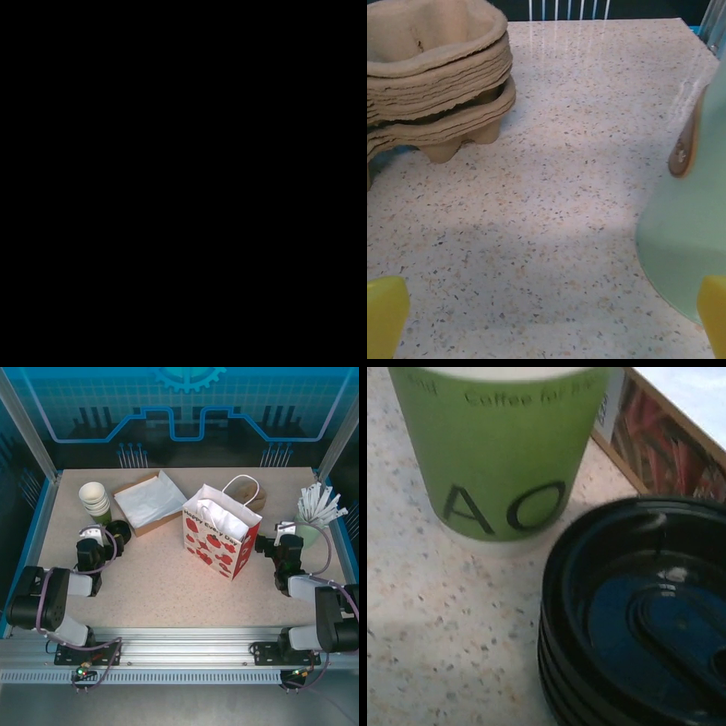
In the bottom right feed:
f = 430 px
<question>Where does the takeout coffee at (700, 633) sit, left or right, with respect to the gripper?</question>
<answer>Right.</answer>
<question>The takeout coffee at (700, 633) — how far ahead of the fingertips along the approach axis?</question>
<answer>4.0 centimeters.</answer>
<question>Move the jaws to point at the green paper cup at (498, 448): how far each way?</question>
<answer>1.8 centimeters left, 3.9 centimeters up.</answer>
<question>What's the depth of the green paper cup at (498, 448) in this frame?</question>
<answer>13.6 centimeters.</answer>
